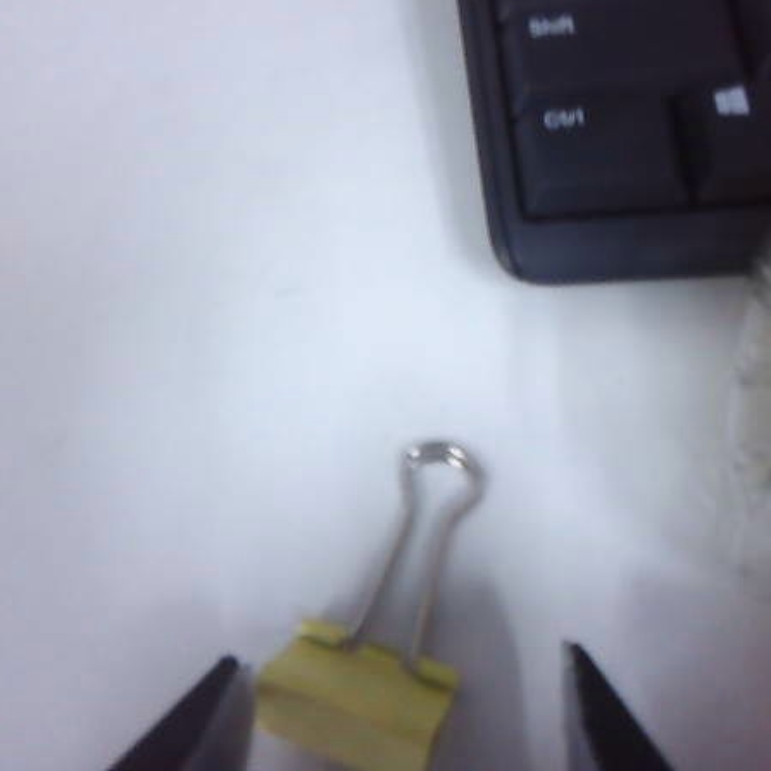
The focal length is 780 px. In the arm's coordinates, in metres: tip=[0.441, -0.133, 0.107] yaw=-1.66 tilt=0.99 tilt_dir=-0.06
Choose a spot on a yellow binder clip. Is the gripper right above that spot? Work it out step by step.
Yellow binder clip: at (366, 706)
Going straight down, the gripper lands at: (423, 691)
Offset right in the image ≈ -0.008 m
Offset up in the image ≈ -0.002 m
Image right, in the arm's axes = (cos(yaw), sin(yaw)) = (cos(-1.66), sin(-1.66)) = (-0.089, -0.996)
Image up, in the arm's axes = (-sin(yaw), cos(yaw)) = (0.996, -0.089)
Move = offset right * image right + offset up * image up = -0.008 * (-0.089, -0.996) + (-0.002) * (0.996, -0.089) = (-0.001, 0.008) m
Goal = tip + move = (0.441, -0.133) + (-0.001, 0.008) = (0.440, -0.125) m
Length of the move = sqrt((-0.001)^2 + 0.008^2) = 0.008 m
Lined up (within 0.02 m)? 0.008 < 0.02, so yes
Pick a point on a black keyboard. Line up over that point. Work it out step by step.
Black keyboard: at (661, 85)
Going straight down, the gripper lands at: (423, 691)
Offset right in the image ≈ 0.039 m
Offset up in the image ≈ 0.096 m
Image right, in the arm's axes = (cos(yaw), sin(yaw)) = (cos(-1.66), sin(-1.66)) = (-0.089, -0.996)
Image up, in the arm's axes = (-sin(yaw), cos(yaw)) = (0.996, -0.089)
Move = offset right * image right + offset up * image up = 0.039 * (-0.089, -0.996) + 0.096 * (0.996, -0.089) = (0.092, -0.047) m
Goal = tip + move = (0.441, -0.133) + (0.092, -0.047) = (0.533, -0.180) m
Length of the move = sqrt(0.092^2 + (-0.047)^2) = 0.103 m
Already lined up (within 0.02 m)? 0.103 >= 0.02, so no
